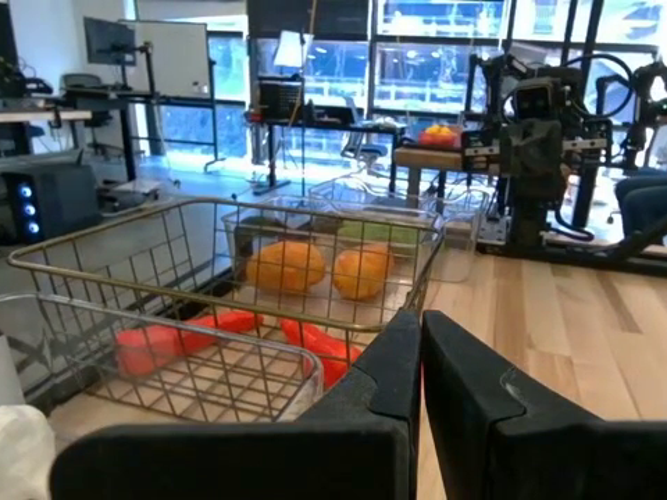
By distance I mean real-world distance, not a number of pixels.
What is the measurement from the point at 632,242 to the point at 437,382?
0.745 meters

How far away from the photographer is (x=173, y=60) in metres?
4.445

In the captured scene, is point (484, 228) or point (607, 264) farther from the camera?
point (484, 228)

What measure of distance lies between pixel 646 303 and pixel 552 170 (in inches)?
9.12

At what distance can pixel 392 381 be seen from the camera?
69 millimetres

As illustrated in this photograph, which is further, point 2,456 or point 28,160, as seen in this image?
point 28,160

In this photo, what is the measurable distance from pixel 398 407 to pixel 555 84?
0.590 metres

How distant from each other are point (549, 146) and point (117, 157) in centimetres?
512.9

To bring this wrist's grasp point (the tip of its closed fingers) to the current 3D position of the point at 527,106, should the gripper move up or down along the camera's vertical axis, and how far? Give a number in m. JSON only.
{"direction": "up", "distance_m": 0.208}

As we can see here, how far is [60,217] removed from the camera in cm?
356.0

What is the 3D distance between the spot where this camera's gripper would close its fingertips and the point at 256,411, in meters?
0.292

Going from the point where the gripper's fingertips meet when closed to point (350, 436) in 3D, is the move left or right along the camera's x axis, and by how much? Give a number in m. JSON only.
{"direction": "left", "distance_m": 0.020}

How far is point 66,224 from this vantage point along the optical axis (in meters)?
3.601

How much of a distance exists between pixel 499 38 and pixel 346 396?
15.628ft

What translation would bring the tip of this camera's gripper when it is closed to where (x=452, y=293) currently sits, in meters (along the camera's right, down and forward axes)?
(0.137, 0.038, 0.475)

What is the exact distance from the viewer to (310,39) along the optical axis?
453.1 centimetres

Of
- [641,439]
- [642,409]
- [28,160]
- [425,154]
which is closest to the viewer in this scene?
[641,439]

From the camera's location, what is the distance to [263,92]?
14.015 feet

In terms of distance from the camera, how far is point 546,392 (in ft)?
0.208

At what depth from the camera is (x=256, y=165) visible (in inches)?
188.72

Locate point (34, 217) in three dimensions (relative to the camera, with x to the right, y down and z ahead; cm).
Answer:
(-212.8, -23.2, 342.1)

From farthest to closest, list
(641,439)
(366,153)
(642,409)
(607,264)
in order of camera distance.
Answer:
(366,153) → (607,264) → (642,409) → (641,439)

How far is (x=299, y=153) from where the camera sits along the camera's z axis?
15.011ft

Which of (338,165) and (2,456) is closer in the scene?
(2,456)

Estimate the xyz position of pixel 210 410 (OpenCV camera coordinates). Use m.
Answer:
(-0.097, 0.128, 0.366)

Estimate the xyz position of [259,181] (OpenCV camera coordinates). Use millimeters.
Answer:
(-750, -706, 4734)

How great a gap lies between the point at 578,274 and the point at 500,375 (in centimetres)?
68.3
